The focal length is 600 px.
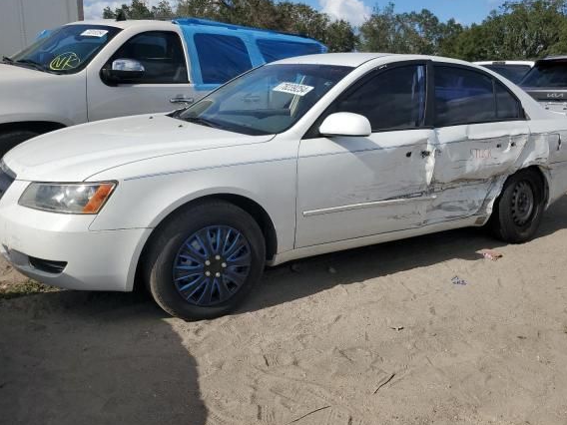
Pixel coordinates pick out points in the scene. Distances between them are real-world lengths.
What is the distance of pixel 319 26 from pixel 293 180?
128ft

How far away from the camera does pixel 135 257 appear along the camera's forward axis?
3.39 meters

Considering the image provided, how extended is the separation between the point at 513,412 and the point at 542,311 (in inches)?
54.4

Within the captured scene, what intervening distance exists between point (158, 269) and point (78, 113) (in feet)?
8.71

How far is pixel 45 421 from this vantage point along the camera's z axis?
2680 mm

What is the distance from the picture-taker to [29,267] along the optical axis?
3.45 m

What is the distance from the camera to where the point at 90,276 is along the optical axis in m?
3.34

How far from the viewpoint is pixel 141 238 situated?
337 centimetres

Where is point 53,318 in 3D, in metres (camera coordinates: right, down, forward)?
(-1.41, 0.65, 3.64)

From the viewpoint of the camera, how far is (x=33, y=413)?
2.73 metres

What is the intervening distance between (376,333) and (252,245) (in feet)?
3.12

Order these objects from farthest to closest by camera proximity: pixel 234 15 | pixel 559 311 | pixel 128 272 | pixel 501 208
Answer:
pixel 234 15, pixel 501 208, pixel 559 311, pixel 128 272

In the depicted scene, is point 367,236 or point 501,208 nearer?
point 367,236

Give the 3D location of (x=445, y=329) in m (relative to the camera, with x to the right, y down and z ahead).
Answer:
(1.03, 0.75, 3.79)

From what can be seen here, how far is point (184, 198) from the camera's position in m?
3.44

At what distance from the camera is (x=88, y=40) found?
5.87 meters

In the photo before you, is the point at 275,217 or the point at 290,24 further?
the point at 290,24

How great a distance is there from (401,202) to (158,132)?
183cm

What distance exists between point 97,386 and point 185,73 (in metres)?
3.96

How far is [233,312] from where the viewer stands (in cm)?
382

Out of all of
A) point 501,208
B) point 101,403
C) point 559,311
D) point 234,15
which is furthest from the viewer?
point 234,15

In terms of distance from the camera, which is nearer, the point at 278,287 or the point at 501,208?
the point at 278,287

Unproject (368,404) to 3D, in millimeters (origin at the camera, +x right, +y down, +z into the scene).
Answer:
(427, 961, 2975)
